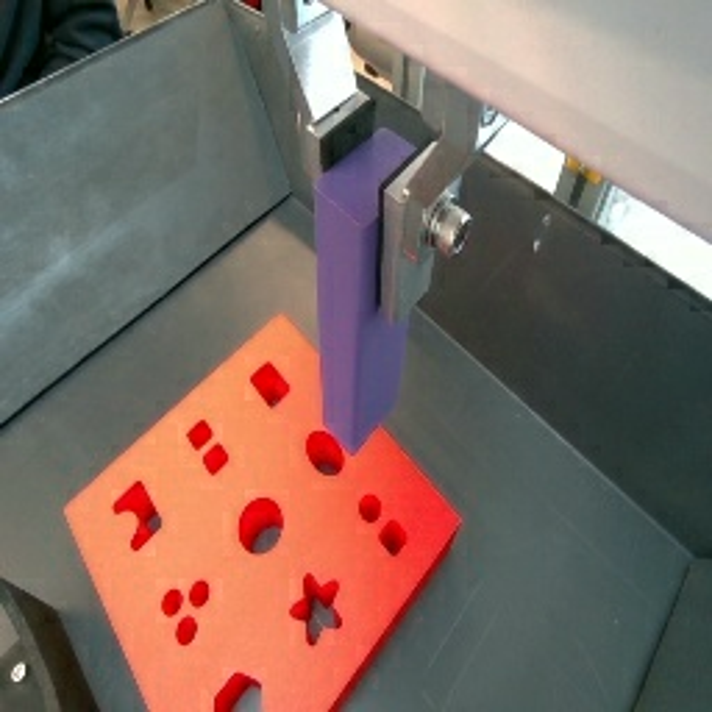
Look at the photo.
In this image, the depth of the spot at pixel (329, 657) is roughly 0.30 m.
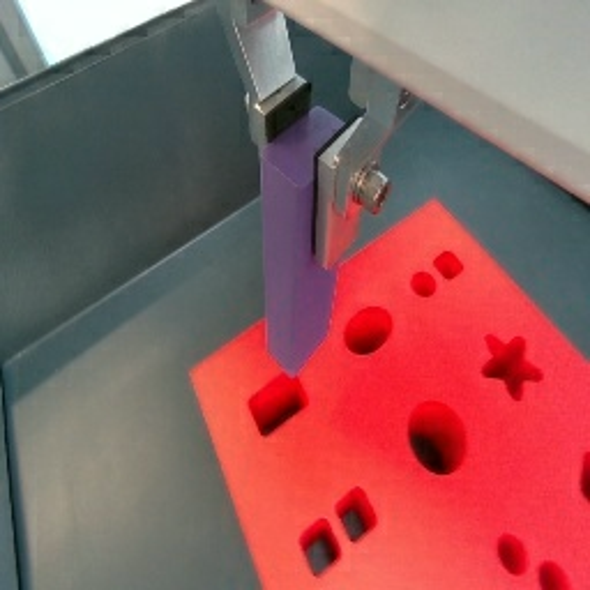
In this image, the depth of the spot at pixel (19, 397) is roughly 0.31 m.
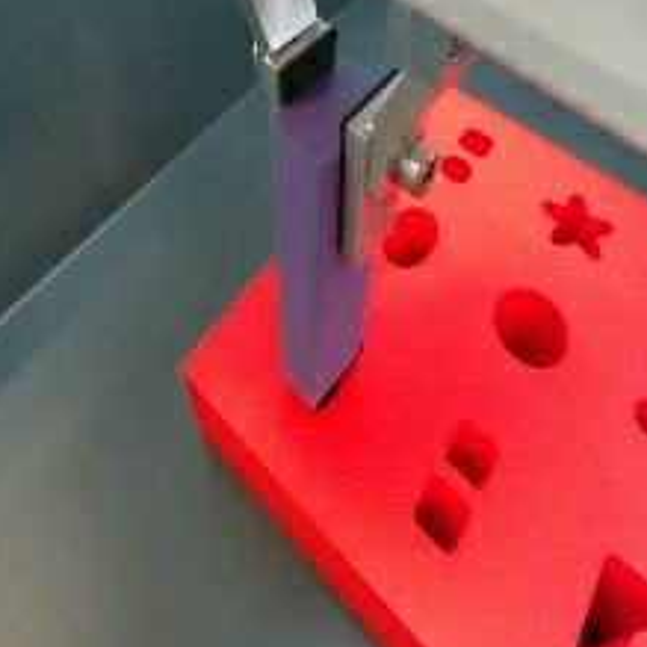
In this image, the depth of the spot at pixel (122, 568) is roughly 0.22 m.
